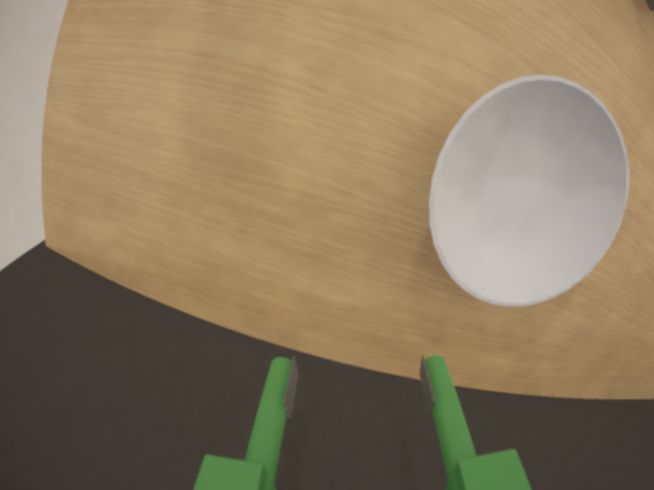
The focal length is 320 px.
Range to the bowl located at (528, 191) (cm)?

roughly 20.0 cm

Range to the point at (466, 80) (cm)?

roughly 17.6 cm

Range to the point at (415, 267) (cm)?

roughly 23.8 cm

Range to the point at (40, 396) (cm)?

roughly 14.0 cm

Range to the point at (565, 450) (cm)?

roughly 22.4 cm

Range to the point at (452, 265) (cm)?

roughly 19.6 cm

